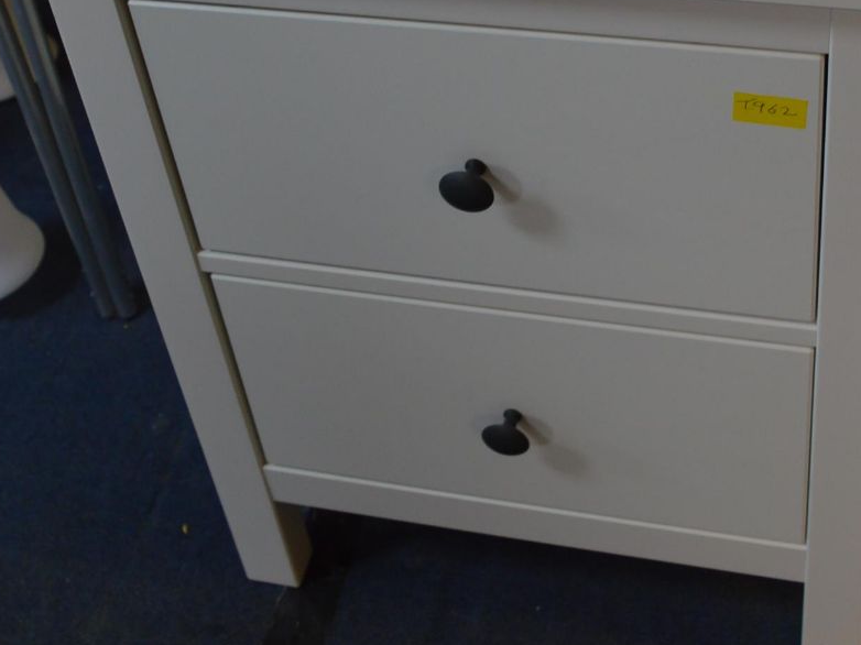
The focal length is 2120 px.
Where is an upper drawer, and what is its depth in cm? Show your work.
Pixel: (540, 135)
Endpoints: (159, 104), (812, 198)
Size in pixels = sqrt((812 - 159)^2 + (198 - 104)^2) = 660 px
Actual size ≈ 42.2 cm
Distance = focal length * actual size / size in pixels = 2120 * 42.2 / 660 = 135.6 cm
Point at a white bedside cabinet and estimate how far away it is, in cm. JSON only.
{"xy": [529, 55], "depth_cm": 129.4}
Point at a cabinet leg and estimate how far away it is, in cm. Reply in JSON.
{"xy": [858, 323], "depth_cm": 135.6}
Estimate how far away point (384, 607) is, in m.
1.694
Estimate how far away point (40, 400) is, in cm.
190.3
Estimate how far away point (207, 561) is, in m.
1.748
